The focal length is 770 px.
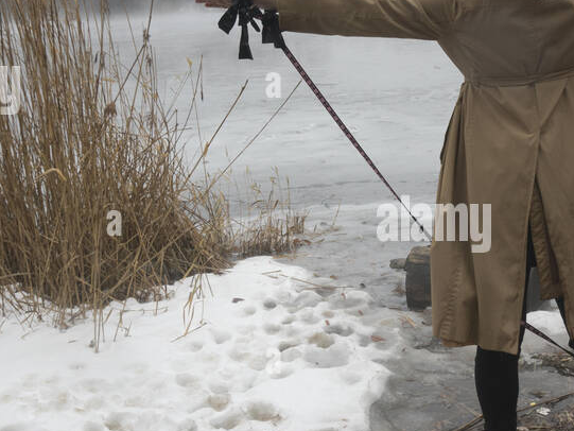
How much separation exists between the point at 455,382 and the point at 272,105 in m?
7.48

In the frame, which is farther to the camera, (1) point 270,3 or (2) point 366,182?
(2) point 366,182

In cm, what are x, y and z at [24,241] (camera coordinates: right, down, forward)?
(-114, 13, 371)

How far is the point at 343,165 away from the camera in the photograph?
7.45 metres

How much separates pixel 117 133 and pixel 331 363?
163 cm

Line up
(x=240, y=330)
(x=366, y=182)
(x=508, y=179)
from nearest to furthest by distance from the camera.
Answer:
(x=508, y=179) → (x=240, y=330) → (x=366, y=182)

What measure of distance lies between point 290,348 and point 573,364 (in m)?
1.20

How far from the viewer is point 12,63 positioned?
150 inches

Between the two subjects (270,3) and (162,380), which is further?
(162,380)

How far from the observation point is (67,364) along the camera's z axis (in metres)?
3.12

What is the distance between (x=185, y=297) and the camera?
3.76 meters

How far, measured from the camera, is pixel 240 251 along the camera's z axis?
4624 mm

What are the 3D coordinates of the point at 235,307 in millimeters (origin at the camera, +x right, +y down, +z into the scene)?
(-232, 434, 3678)

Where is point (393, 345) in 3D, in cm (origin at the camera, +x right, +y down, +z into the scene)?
(47, 57, 333)

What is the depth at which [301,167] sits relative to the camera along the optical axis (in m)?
7.42

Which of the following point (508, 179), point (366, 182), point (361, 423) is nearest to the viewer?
point (508, 179)

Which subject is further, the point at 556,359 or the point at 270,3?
the point at 556,359

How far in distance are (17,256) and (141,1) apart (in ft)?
4.83

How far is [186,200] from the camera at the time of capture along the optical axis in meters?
4.49

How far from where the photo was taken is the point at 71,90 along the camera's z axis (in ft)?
12.5

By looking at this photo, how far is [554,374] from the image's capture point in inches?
119

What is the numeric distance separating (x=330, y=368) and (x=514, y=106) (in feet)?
5.06

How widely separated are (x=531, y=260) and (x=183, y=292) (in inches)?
84.7
